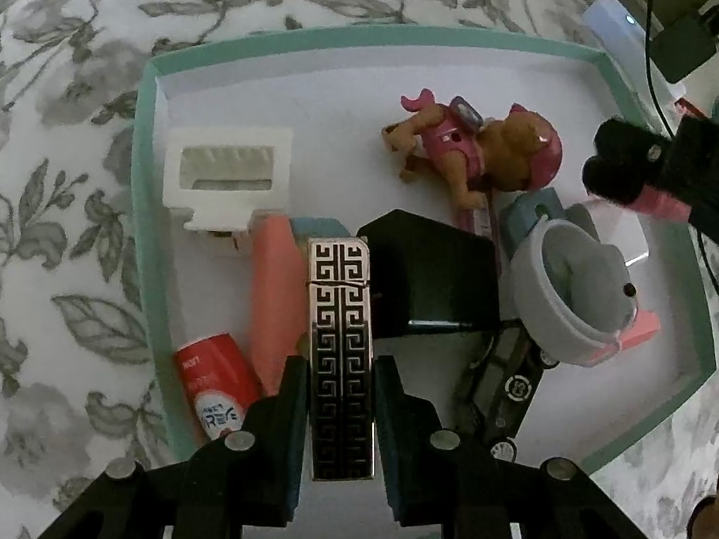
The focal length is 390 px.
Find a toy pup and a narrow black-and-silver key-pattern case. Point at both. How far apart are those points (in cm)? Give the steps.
Toy pup: at (469, 151), depth ≈ 15.4 cm
Narrow black-and-silver key-pattern case: at (339, 289), depth ≈ 11.7 cm
Difference in the image plane ≈ 8.0 cm
Depth difference = 15.4 − 11.7 = 3.7 cm
Distance = √(difference in the image plane² + depth difference²) = √(8.0² + 3.7²) = 8.8 cm
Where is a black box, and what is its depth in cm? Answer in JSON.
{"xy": [432, 277], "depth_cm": 13.1}
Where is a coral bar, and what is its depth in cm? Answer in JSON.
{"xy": [274, 295], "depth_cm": 13.8}
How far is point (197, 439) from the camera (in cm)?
13.0
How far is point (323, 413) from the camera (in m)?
0.11
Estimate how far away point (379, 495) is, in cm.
14.6
